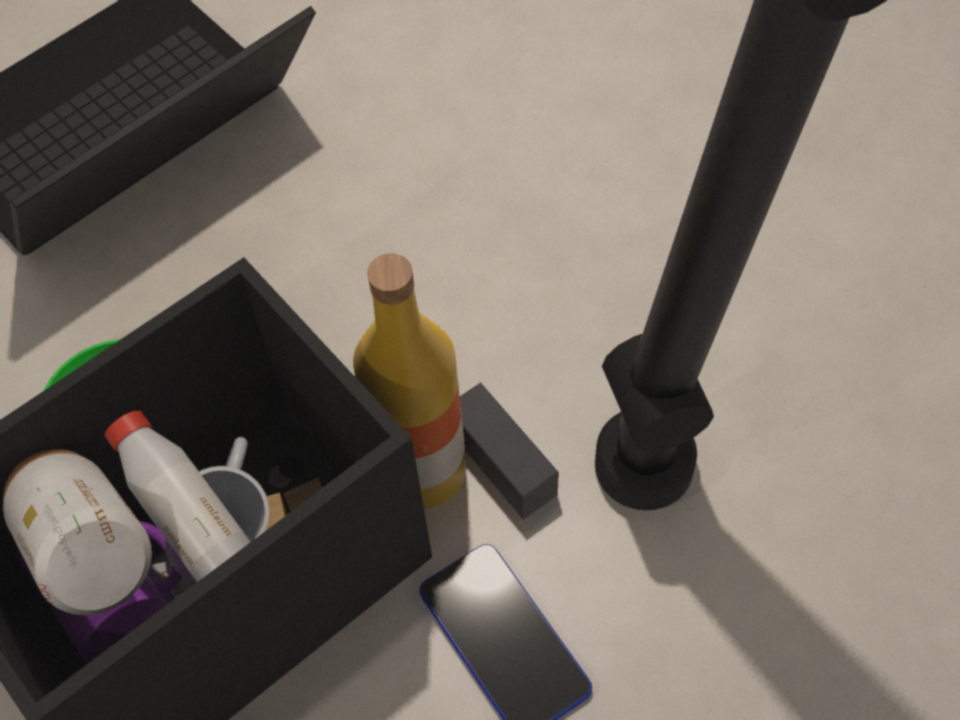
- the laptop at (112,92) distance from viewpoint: 133.0 cm
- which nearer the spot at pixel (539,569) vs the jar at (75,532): The jar at (75,532)
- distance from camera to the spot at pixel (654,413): 95.6 cm
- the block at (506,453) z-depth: 107.0 cm
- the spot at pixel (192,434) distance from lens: 106.8 cm
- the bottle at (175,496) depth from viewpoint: 88.4 cm
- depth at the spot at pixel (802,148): 128.0 cm
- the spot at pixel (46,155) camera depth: 129.0 cm
